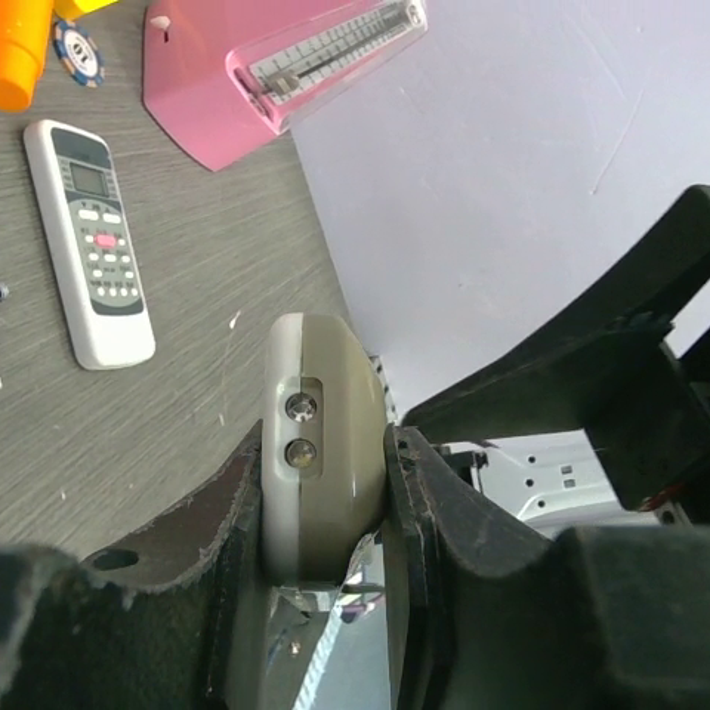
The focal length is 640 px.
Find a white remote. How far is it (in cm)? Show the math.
Location: (70, 156)
Edge pixels: (62, 124), (120, 367)
Apparent size = √((120 − 62)² + (367 − 124)²) = 250 px
Real size ≈ 13.4 cm
Distance = focal length × real size ÷ apparent size = 640 × 13.4 ÷ 250 = 34.3 cm
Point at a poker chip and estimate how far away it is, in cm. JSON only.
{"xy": [77, 52], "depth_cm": 38.7}
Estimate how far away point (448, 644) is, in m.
0.065
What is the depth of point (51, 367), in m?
0.317
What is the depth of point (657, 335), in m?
0.203
